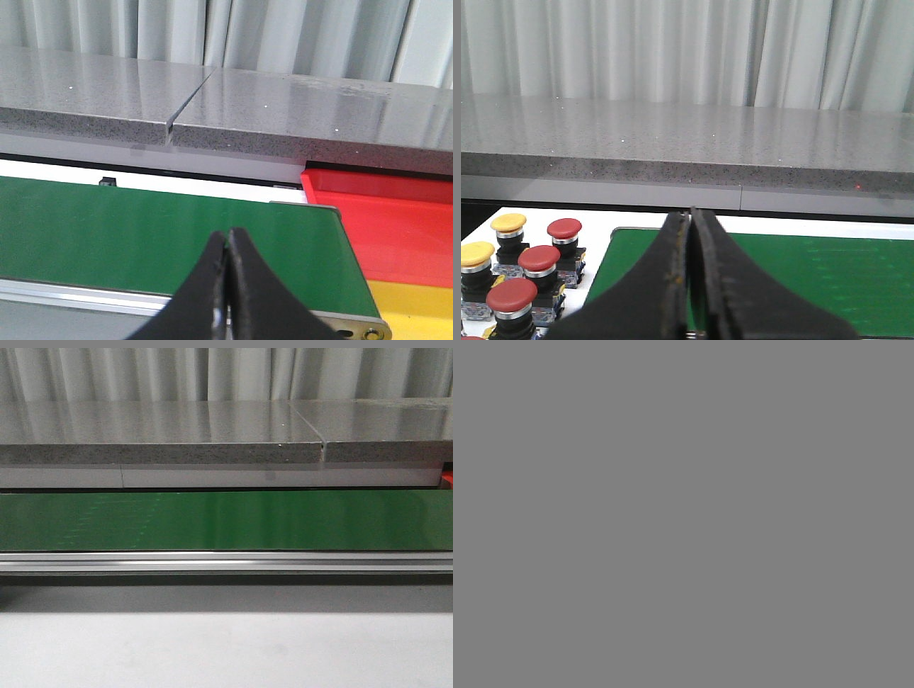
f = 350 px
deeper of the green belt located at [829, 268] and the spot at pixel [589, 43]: the spot at pixel [589, 43]
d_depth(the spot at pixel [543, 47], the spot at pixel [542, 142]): 37 cm
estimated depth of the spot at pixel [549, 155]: 58 cm
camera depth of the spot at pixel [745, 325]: 6 cm
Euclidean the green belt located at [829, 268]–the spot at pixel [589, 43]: 90 cm
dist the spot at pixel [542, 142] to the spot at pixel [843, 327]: 67 cm
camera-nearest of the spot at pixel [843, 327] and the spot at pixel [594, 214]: the spot at pixel [843, 327]
